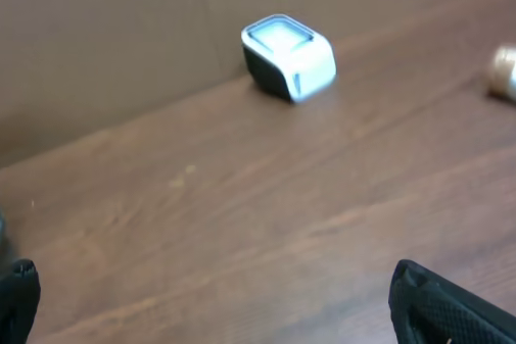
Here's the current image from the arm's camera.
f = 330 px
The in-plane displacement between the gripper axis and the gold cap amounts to 12.4 in right and 0.9 in up.
